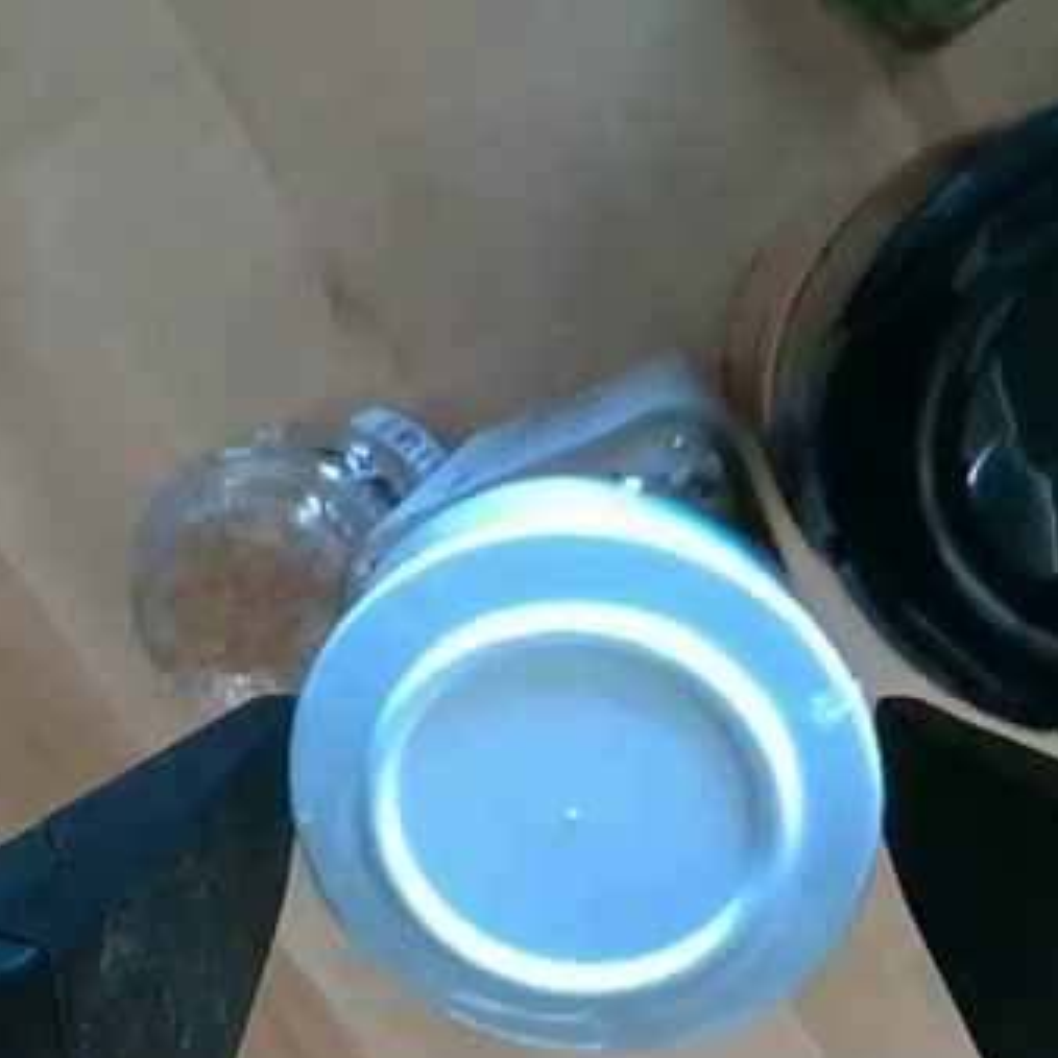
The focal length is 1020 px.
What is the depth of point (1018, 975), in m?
0.081
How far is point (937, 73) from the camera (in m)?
0.152
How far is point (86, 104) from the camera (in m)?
0.173
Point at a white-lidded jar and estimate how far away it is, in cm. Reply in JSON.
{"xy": [568, 793], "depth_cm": 8.5}
